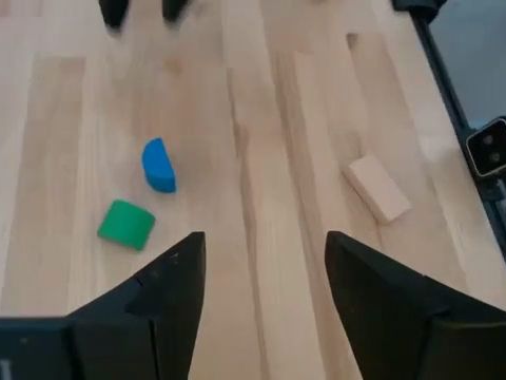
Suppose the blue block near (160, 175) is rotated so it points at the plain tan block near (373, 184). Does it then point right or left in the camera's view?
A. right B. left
A. right
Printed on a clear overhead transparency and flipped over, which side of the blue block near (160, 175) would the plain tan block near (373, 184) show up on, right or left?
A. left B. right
A. left
